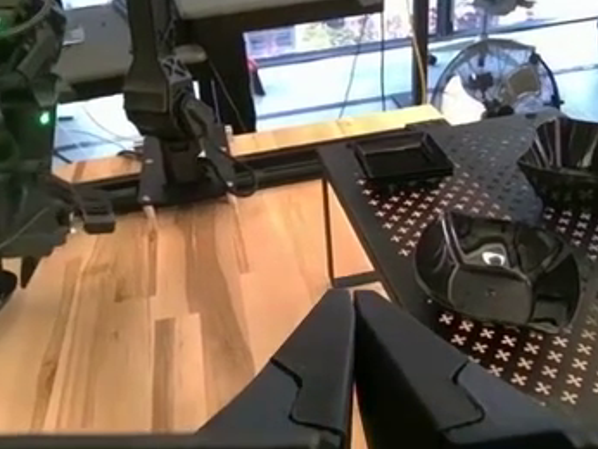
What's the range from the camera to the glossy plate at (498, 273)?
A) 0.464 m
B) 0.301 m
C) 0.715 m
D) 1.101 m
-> B
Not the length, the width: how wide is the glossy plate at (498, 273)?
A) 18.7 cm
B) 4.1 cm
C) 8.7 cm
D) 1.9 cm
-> C
